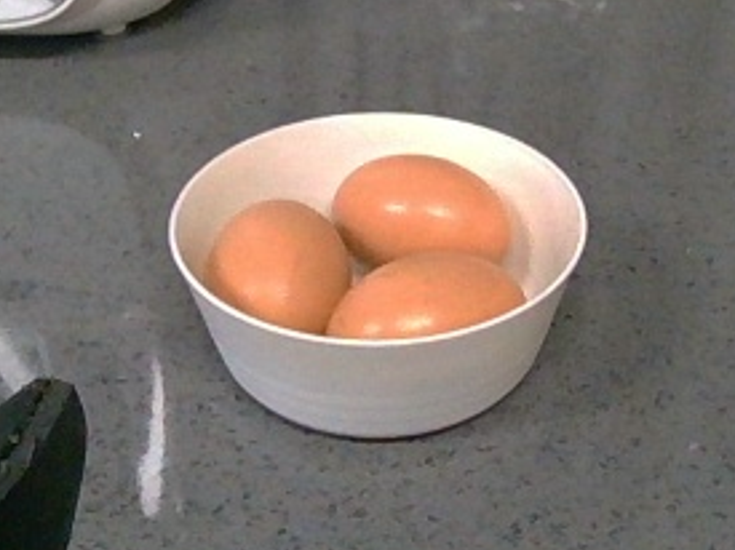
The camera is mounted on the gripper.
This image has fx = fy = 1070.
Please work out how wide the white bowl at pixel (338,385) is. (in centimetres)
10.9 centimetres
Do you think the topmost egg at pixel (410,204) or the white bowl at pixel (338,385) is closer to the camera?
the white bowl
